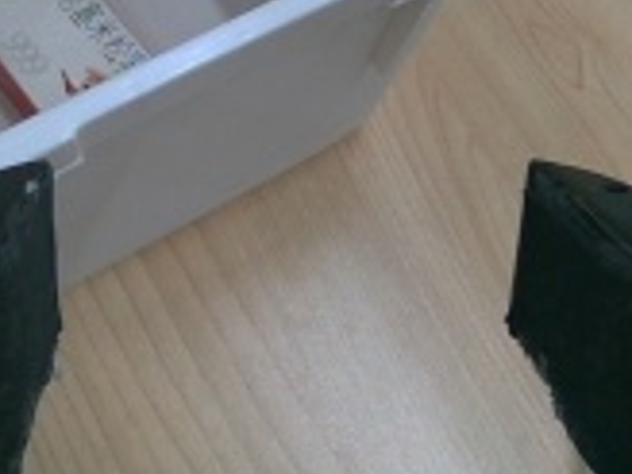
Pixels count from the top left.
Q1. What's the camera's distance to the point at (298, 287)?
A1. The point at (298, 287) has a depth from the camera of 27.6 centimetres.

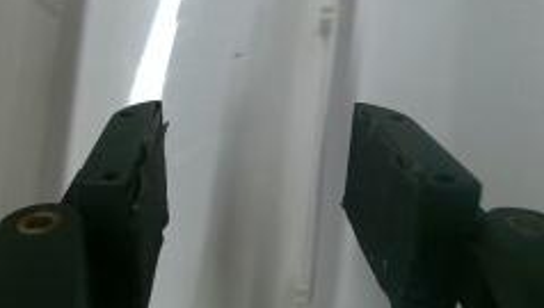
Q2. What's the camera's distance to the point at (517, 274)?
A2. The point at (517, 274) has a depth from the camera of 6.9 centimetres.

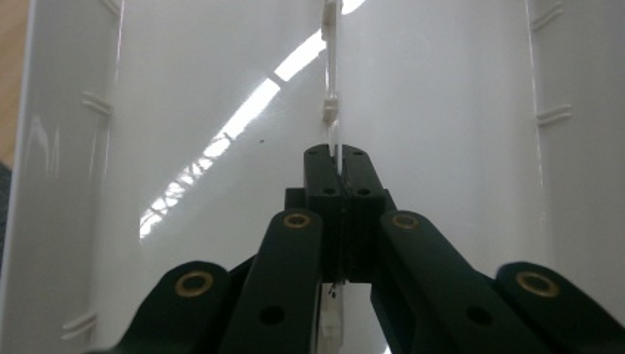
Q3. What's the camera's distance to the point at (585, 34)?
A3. The point at (585, 34) has a depth from the camera of 16.4 centimetres.

